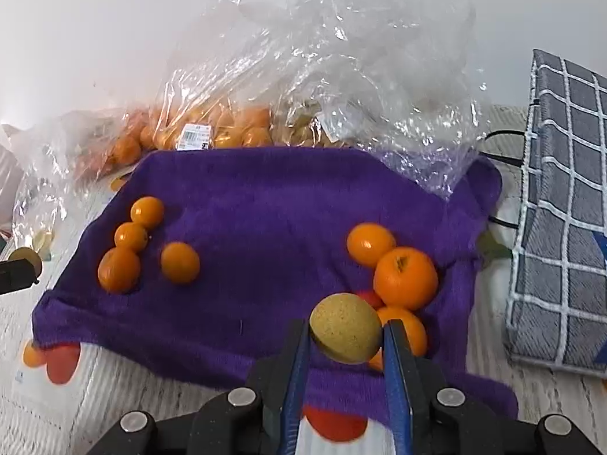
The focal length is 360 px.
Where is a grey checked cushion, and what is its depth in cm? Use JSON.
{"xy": [606, 165], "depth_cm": 25.8}
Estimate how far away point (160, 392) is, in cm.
21.2
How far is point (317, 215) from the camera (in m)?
0.31
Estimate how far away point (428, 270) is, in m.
0.22
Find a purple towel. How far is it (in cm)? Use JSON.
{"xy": [266, 220], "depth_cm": 30.8}
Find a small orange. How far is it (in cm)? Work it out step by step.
Pixel: (369, 241)
Endpoints: (352, 258), (384, 227)
Span in the image = sqrt((384 - 352)^2 + (258 - 227)^2) = 45 px
Physical span ≈ 3.2 cm
Distance from the camera = focal length * physical span / span in the image = 360 * 3.2 / 45 = 25.6 cm
